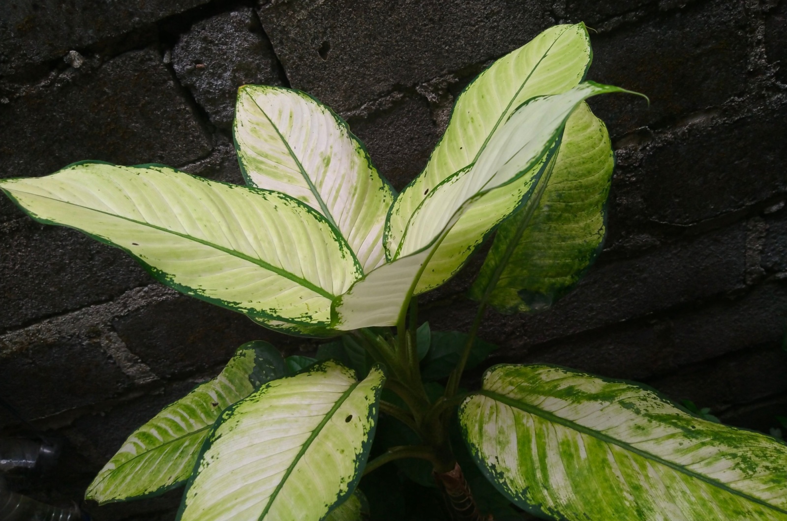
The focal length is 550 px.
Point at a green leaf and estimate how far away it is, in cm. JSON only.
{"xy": [461, 197], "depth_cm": 35.9}
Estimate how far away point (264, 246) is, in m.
0.44
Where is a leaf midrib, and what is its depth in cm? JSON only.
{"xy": [204, 243], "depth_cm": 41.9}
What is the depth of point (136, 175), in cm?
42.4
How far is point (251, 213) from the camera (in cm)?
44.8
